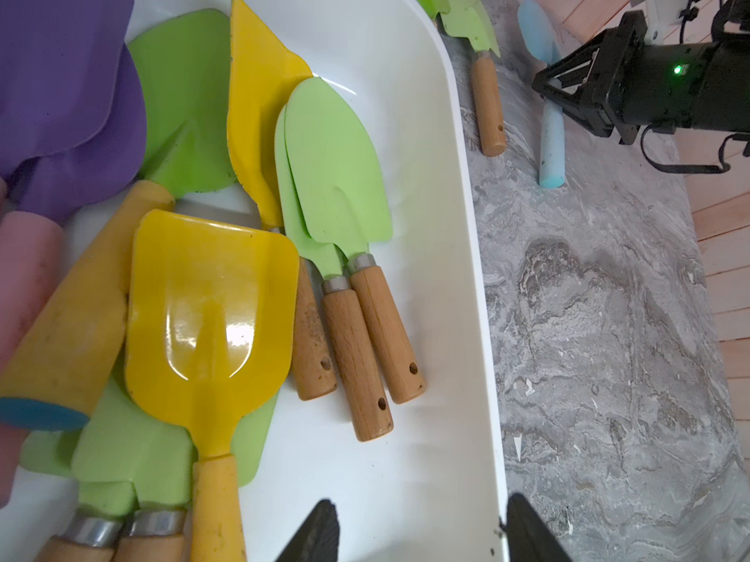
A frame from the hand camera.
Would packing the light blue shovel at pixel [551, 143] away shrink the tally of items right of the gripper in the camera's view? yes
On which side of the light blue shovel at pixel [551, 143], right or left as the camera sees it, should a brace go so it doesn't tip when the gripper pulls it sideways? left
